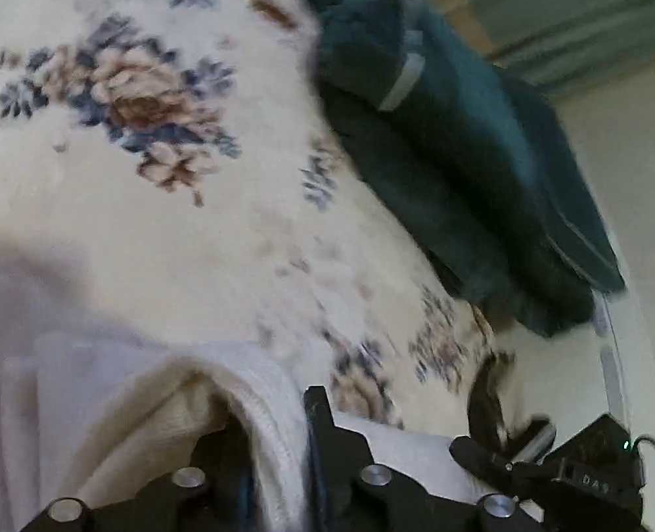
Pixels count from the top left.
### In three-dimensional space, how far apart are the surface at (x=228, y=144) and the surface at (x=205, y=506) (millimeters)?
About 363 mm

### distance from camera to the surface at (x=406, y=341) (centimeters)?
About 56.0 cm

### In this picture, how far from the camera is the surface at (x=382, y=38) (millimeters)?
About 551 mm

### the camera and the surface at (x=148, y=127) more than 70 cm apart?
Nope

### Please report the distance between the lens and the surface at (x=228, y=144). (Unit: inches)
About 15.0 in

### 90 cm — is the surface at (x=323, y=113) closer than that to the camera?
Yep

